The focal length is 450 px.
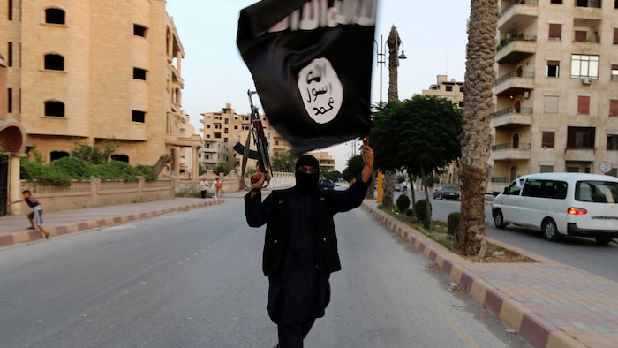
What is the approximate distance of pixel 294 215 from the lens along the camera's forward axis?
311 centimetres

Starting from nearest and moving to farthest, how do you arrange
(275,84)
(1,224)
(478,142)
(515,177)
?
(275,84) < (478,142) < (1,224) < (515,177)

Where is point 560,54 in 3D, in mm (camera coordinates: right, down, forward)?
(22685, -10817, 39722)

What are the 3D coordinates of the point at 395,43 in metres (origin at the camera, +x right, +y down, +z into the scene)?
(5.05, -7.57, 25.63)

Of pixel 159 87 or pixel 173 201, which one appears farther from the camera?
pixel 159 87

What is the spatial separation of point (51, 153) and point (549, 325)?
1493 inches

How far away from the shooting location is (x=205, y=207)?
2782 centimetres

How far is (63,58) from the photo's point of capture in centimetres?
3425

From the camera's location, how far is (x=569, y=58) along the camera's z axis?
39.8 m

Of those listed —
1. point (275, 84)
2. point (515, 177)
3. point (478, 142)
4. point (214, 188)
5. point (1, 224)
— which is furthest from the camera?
point (515, 177)

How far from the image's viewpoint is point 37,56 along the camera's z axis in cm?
3352

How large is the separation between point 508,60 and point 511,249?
39397 mm

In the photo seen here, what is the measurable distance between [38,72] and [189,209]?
18681 millimetres

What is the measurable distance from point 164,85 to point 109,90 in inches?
183

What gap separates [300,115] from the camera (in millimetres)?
2934

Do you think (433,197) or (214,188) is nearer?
(214,188)

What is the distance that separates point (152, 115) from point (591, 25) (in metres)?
40.3

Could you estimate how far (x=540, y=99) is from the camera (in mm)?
39824

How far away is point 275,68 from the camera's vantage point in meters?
2.92

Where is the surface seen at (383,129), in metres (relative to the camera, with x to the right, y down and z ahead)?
(2.59, -1.56, 15.44)

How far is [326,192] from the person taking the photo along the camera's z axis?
332 centimetres

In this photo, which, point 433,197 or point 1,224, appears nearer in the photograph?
point 1,224

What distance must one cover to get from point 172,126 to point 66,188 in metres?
22.6
